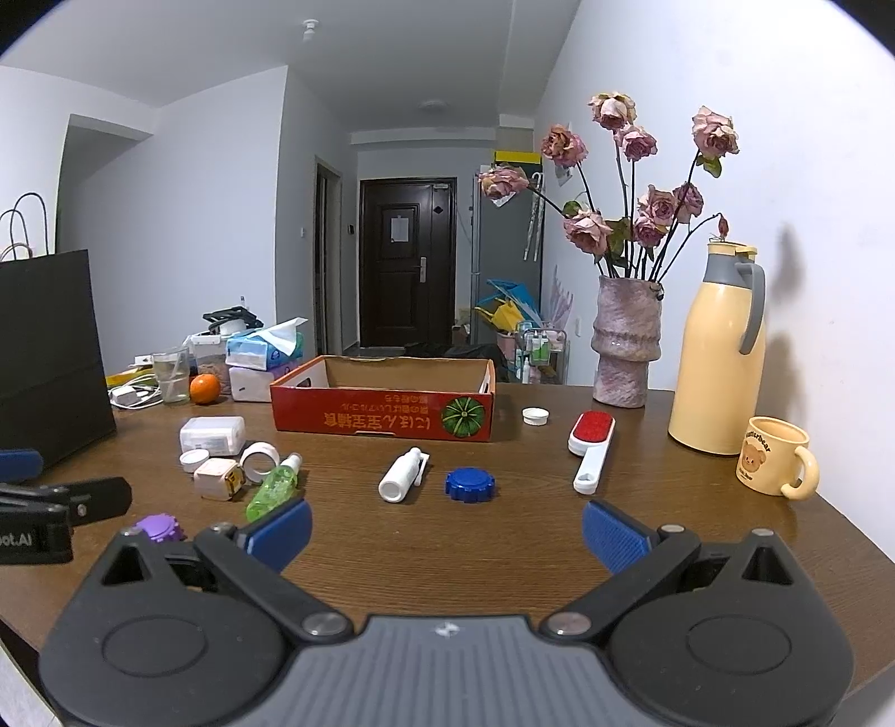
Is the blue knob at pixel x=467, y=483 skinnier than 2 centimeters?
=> Nope
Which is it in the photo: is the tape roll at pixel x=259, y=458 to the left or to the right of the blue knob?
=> left
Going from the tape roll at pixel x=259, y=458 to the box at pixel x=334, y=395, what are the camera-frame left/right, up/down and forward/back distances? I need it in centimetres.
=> 5.6 right, 7.5 up, 13.3 forward
